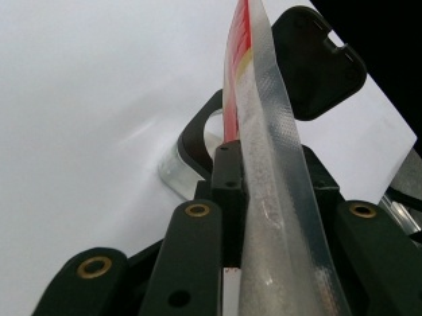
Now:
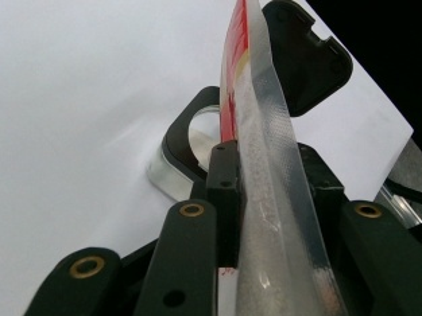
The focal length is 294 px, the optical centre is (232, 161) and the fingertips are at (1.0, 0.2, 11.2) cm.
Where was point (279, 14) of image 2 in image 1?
[298, 20]
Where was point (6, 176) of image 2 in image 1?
[17, 172]
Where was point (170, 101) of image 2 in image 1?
[183, 101]
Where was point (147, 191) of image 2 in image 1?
[158, 189]
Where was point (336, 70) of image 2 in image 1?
[350, 77]
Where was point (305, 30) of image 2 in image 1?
[322, 37]
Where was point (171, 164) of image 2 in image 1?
[186, 163]
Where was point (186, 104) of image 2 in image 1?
[202, 105]
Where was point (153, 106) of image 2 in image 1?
[165, 106]
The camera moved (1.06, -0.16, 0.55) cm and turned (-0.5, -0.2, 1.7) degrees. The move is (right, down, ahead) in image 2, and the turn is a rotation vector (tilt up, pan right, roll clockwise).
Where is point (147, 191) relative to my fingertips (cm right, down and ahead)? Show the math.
In image 1: (158, 189)
Lens distortion: small
Without the rotation = (158, 189) rotated by (0.5, 0.2, -1.7) degrees = (160, 189)
Disparity in x = 160 - 147 = 13 px
Pixels from centre = 160 - 232 = -72 px
Depth = (focal length × move right - pixels from centre × move ahead) / disparity = (294 × 1.06 - (-72) × 0.55) / 13 = (311.64 - (-39.6)) / 13 = 351.24 / 13 = 27.0 cm
Right of the camera = (x - centre x) × depth / focal length = (147 - 232) × 27.0 / 294 = -7.8 cm
Down from the camera = (y - centre y) × depth / focal length = (191 - 161) × 27.0 / 294 = 2.8 cm
Offset = (right, down, depth) - fingertips = (-7.8, 2.8, 27.0) - (1.0, 0.2, 11.2) = (-8.8, 2.6, 15.8) cm
Between the fingers? no
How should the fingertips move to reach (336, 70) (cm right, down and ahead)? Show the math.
In image 1: (350, 77)
Lens distortion: small
Without the rotation = (350, 77) rotated by (0.5, 0.2, -1.7) degrees = (349, 71)
Disparity in x = 349 - 336 = 13 px
Pixels from centre = 349 - 232 = 117 px
Depth = (focal length × move right - pixels from centre × move ahead) / disparity = (294 × 1.06 - 117 × 0.55) / 13 = (311.64 - 64.35) / 13 = 247.29 / 13 = 19.0 cm
Right of the camera = (x - centre x) × depth / focal length = (336 - 232) × 19.0 / 294 = 6.7 cm
Down from the camera = (y - centre y) × depth / focal length = (70 - 161) × 19.0 / 294 = -5.9 cm
Offset = (right, down, depth) - fingertips = (6.7, -5.9, 19.0) - (1.0, 0.2, 11.2) = (5.7, -6.1, 7.8) cm
Between the fingers? no
